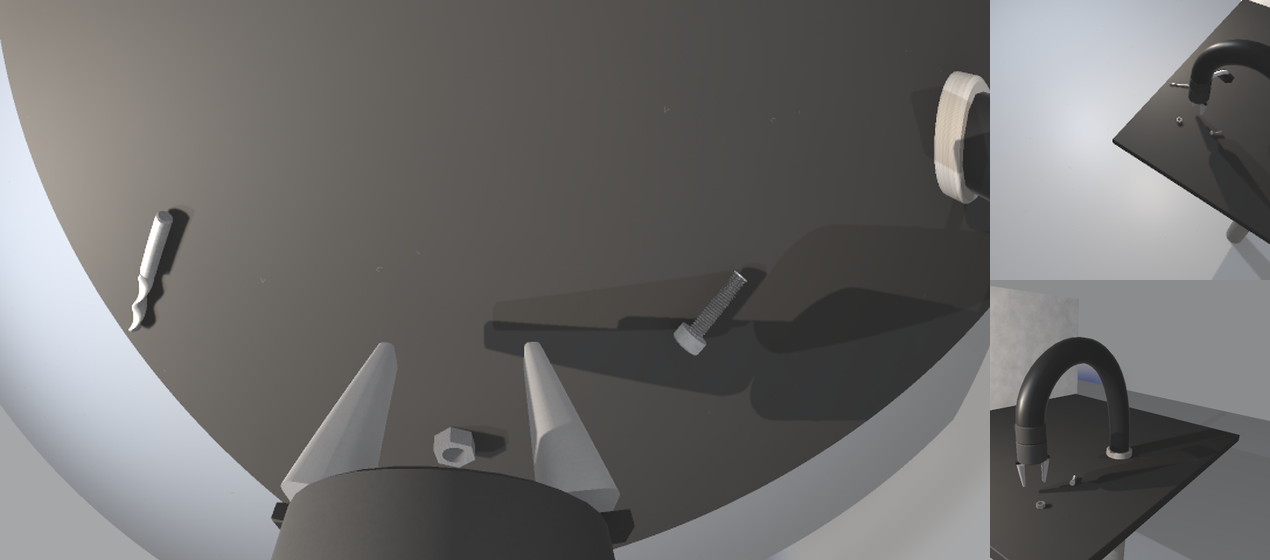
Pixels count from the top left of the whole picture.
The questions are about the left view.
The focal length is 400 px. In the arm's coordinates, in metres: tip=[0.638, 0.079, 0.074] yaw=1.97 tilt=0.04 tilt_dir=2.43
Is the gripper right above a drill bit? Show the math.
Drill bit: pixel (150, 264)
Spot straight below the gripper: (459, 320)
Offset right in the picture ≈ -0.141 m
Offset up in the picture ≈ 0.033 m
Picture right, in the arm's axes = (cos(yaw), sin(yaw)) = (cos(1.97), sin(1.97)) = (-0.389, 0.921)
Picture up, in the arm's axes = (-sin(yaw), cos(yaw)) = (-0.921, -0.389)
Move = offset right × picture right + offset up × picture up = -0.141 × (-0.389, 0.921) + 0.033 × (-0.921, -0.389) = (0.024, -0.143) m
Target = tip + move = (0.638, 0.079) + (0.024, -0.143) = (0.662, -0.064) m
Length of the move = √(0.024² + (-0.143)²) = 0.145 m
Lined up (within 0.02 m)? 0.145 ≥ 0.02, so no
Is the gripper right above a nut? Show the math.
Nut: pixel (455, 440)
Spot straight below the gripper: (459, 320)
Offset right in the picture ≈ -0.006 m
Offset up in the picture ≈ -0.065 m
Picture right, in the arm's axes = (cos(yaw), sin(yaw)) = (cos(1.97), sin(1.97)) = (-0.389, 0.921)
Picture up, in the arm's axes = (-sin(yaw), cos(yaw)) = (-0.921, -0.389)
Move = offset right × picture right + offset up × picture up = -0.006 × (-0.389, 0.921) + (-0.065) × (-0.921, -0.389) = (0.062, 0.020) m
Target = tip + move = (0.638, 0.079) + (0.062, 0.020) = (0.700, 0.099) m
Length of the move = √(0.062² + 0.020²) = 0.065 m
Lined up (within 0.02 m)? 0.065 ≥ 0.02, so no
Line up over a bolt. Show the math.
Bolt: pixel (700, 326)
Spot straight below the gripper: (459, 320)
Offset right in the picture ≈ 0.104 m
Offset up in the picture ≈ -0.003 m
Picture right, in the arm's axes = (cos(yaw), sin(yaw)) = (cos(1.97), sin(1.97)) = (-0.389, 0.921)
Picture up, in the arm's axes = (-sin(yaw), cos(yaw)) = (-0.921, -0.389)
Move = offset right × picture right + offset up × picture up = 0.104 × (-0.389, 0.921) + (-0.003) × (-0.921, -0.389) = (-0.038, 0.097) m
Target = tip + move = (0.638, 0.079) + (-0.038, 0.097) = (0.600, 0.176) m
Length of the move = √((-0.038)² + 0.097²) = 0.104 m
Lined up to begin with (within 0.02 m)? 0.104 ≥ 0.02, so no
